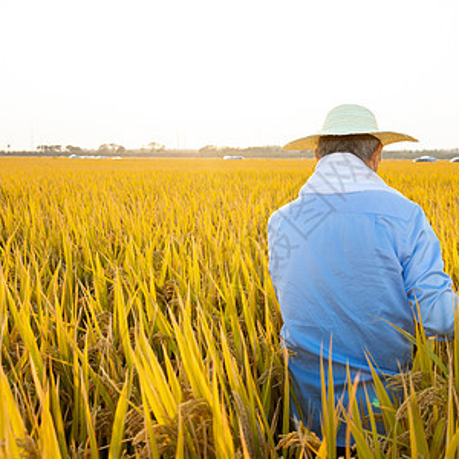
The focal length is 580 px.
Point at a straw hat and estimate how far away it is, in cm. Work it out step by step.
Position in the image: (349, 126)
Endpoints: (283, 147), (413, 138)
Size in the image = √((413 − 283)² + (147 − 138)²) = 130 px
Physical size ≈ 37.0 cm
Distance from the camera = focal length × physical size / size in the image = 580 × 37.0 / 130 = 165.1 cm
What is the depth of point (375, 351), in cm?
157.3
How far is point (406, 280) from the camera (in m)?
1.596
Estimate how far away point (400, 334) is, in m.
1.576
